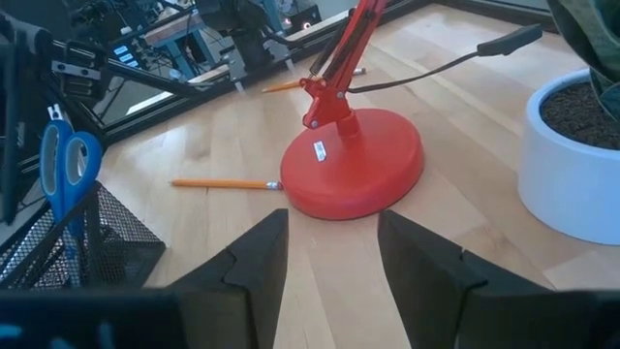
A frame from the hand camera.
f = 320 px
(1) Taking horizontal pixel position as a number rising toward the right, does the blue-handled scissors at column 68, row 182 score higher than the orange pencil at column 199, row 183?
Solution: no
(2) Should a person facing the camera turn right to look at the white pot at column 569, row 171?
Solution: no
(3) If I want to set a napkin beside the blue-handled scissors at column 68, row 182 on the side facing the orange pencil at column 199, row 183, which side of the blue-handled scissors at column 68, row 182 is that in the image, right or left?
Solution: right
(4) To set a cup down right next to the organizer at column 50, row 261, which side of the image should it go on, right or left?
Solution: left
